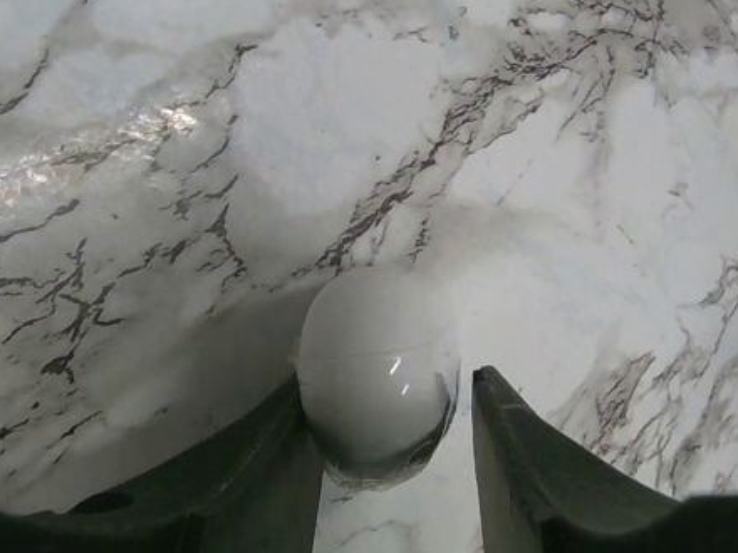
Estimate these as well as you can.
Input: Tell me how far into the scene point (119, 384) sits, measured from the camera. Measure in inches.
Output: That's 5.3 inches.
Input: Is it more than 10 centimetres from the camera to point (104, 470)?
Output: Yes
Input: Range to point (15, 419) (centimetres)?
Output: About 12.4 centimetres from the camera.
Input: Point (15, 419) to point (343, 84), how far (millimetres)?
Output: It's about 101 millimetres.
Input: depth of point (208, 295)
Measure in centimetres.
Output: 14.4 centimetres.
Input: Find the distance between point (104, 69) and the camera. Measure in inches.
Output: Close to 5.2 inches.
